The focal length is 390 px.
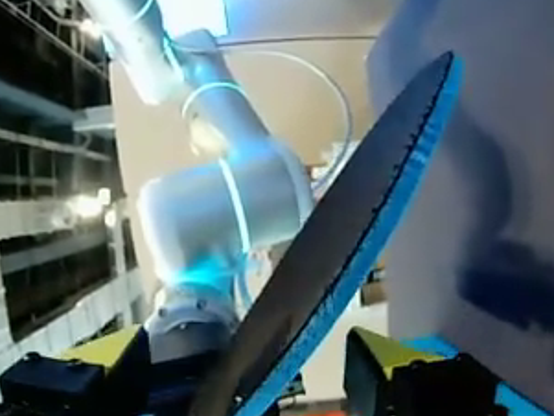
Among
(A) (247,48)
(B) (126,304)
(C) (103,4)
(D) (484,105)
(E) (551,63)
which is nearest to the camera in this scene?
(E) (551,63)

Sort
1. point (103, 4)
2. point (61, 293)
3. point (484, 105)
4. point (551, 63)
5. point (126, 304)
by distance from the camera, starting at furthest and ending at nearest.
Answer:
1. point (126, 304)
2. point (61, 293)
3. point (484, 105)
4. point (103, 4)
5. point (551, 63)

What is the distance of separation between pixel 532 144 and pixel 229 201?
13.29 inches

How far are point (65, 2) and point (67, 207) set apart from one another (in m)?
3.44

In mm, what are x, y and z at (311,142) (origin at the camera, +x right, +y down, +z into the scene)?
(201, -370, 2193)

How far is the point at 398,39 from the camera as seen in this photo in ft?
2.35

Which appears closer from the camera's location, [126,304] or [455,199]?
[455,199]

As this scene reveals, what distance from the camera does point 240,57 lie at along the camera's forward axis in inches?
81.75

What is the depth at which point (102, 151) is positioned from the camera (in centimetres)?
652.8

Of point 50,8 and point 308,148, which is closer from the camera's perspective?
point 308,148

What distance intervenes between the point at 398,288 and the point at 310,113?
4.833 ft

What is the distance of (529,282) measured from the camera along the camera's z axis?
0.38m

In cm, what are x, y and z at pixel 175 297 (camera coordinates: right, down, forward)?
(-8.9, 8.0, 33.1)

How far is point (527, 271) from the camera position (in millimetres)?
389

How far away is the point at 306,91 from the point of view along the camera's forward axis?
2132mm

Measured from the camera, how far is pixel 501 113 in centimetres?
41.6

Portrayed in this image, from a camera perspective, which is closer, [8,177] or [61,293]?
[8,177]

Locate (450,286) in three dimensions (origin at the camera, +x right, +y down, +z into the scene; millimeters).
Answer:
(293, 134, 605)

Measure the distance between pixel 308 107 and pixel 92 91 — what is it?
218.13 inches

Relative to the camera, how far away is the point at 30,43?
4561mm

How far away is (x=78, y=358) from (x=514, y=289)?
0.48 meters

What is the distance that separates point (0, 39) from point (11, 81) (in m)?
0.64

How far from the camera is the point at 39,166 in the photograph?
16.571ft
